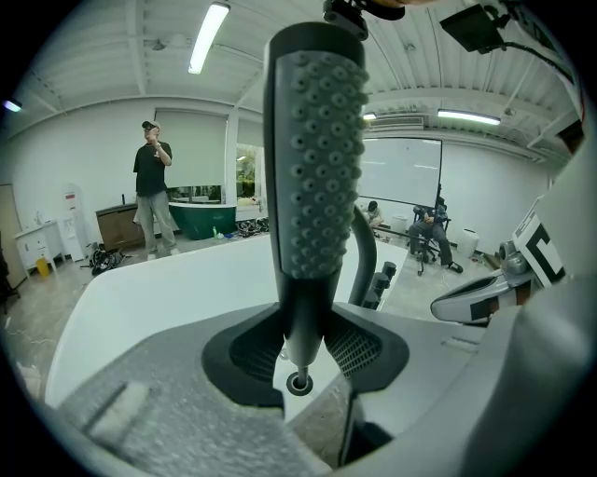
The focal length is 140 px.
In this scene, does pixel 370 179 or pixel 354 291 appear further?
pixel 370 179

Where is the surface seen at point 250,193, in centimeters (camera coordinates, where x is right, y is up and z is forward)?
(-126.5, 107.2, 333.0)

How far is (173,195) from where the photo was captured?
7.053 feet

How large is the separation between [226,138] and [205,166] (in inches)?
29.61

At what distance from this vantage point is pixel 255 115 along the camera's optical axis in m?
2.581

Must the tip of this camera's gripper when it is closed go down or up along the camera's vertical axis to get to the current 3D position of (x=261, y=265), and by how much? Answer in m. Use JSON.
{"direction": "down", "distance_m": 0.118}

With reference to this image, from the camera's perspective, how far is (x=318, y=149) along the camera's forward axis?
4.5 centimetres

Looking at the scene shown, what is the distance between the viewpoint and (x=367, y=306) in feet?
0.854

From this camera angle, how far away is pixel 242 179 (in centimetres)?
305.7

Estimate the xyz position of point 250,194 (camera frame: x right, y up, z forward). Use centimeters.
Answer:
(-126.7, 105.0, 333.7)

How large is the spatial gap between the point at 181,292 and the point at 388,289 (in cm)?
86.1

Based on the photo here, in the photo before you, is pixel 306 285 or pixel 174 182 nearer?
pixel 306 285

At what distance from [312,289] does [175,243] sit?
2.196m

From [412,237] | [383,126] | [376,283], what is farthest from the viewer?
[383,126]

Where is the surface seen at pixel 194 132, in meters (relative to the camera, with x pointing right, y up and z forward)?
(-2.078, 2.022, 1.985)

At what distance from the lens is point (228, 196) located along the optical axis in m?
2.830

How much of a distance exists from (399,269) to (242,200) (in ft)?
10.643

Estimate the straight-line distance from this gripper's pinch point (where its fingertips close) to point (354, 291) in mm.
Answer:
111

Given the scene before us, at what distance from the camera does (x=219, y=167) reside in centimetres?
260.0

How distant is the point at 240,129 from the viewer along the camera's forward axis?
254.9 cm

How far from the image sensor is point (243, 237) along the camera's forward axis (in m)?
2.327

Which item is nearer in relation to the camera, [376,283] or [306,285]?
[306,285]

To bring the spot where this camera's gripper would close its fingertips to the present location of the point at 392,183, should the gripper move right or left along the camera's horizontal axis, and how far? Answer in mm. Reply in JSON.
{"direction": "right", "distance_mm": 1212}

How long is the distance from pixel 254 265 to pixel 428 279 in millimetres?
1906

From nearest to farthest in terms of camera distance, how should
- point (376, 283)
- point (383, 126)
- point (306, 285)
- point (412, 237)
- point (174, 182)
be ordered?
point (306, 285) < point (376, 283) < point (412, 237) < point (174, 182) < point (383, 126)

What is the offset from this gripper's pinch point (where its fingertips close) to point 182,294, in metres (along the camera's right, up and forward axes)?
(-0.565, -0.223, 0.408)

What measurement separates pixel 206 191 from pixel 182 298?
2837 millimetres
